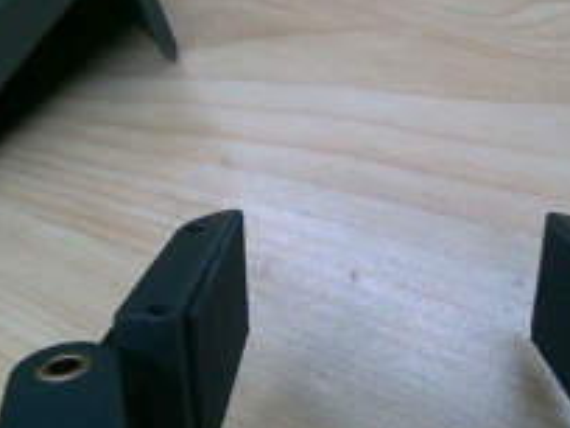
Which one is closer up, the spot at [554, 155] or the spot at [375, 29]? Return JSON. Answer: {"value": "spot at [554, 155]"}
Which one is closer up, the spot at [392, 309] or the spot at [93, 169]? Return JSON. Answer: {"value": "spot at [392, 309]"}
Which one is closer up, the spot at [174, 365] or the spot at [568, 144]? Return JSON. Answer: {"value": "spot at [174, 365]"}
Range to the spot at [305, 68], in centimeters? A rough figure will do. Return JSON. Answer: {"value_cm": 16}
